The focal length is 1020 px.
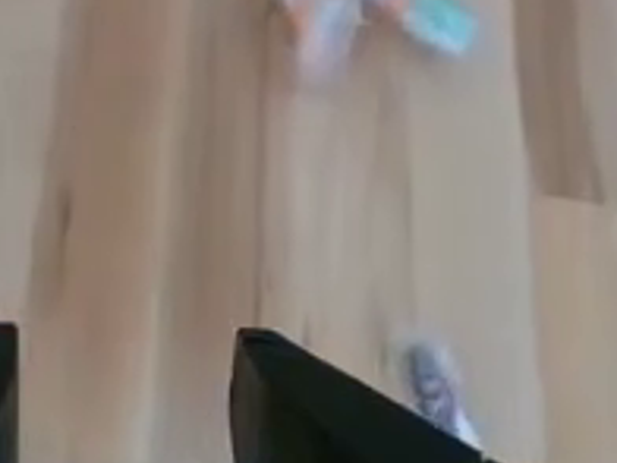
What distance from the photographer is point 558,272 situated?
39.5cm

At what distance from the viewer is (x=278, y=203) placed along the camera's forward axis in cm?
36.4

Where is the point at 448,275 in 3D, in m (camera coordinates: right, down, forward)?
(0.045, 0.015, 0.378)

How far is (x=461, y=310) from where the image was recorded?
374mm

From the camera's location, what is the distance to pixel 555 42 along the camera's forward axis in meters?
0.436

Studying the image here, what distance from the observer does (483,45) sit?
423 millimetres

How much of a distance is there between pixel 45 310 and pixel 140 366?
0.035m

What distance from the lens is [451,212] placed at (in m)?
0.388

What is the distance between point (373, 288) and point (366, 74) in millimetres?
84

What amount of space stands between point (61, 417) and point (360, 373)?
10.0 cm

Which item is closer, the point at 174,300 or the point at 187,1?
the point at 174,300

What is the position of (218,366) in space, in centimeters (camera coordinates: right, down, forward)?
(-2.9, 4.3, 33.4)

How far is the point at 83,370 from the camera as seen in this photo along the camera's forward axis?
1.037 feet

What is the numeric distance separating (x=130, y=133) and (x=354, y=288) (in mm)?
92

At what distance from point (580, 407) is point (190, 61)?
17.6 centimetres

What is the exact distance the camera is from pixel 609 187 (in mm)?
417

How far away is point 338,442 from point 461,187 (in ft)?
1.045

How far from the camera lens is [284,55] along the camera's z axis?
389 millimetres

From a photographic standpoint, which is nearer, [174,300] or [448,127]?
[174,300]

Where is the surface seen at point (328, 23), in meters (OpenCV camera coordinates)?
(0.006, -0.073, 0.371)

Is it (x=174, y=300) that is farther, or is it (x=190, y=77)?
(x=190, y=77)
